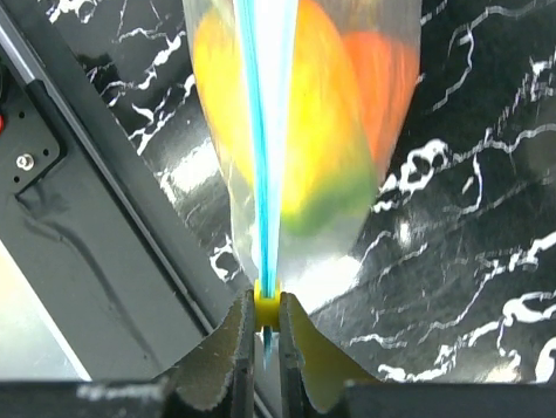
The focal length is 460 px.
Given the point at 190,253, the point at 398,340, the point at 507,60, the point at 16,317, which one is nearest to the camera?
the point at 507,60

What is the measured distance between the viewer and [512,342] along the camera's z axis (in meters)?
0.333

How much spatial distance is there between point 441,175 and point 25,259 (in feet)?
1.214

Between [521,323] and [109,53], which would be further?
[109,53]

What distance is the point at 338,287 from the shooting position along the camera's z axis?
14.14 inches

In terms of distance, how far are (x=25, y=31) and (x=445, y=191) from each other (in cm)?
38.4

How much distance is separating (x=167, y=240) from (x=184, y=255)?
0.065ft

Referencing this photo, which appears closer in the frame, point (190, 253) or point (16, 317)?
point (190, 253)

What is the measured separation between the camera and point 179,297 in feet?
1.277

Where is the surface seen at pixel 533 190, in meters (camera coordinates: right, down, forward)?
(0.180, -0.013, 0.325)

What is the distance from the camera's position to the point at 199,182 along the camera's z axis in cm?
38.1

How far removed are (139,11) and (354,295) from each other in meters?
0.289

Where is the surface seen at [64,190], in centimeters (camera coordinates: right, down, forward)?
(-19.0, -1.6, 40.7)

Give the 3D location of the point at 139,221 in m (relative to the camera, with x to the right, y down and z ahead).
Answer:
(-0.121, 0.012, 0.399)

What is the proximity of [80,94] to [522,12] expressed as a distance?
35.1cm

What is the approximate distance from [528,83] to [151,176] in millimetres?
295

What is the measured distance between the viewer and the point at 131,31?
387 millimetres

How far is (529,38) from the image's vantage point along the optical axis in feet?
1.056

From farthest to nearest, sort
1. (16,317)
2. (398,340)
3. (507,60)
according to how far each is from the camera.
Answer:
(16,317)
(398,340)
(507,60)

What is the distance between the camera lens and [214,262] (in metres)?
0.382

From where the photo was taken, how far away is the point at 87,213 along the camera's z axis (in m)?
0.402

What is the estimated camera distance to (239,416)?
90 mm

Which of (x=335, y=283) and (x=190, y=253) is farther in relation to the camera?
(x=190, y=253)
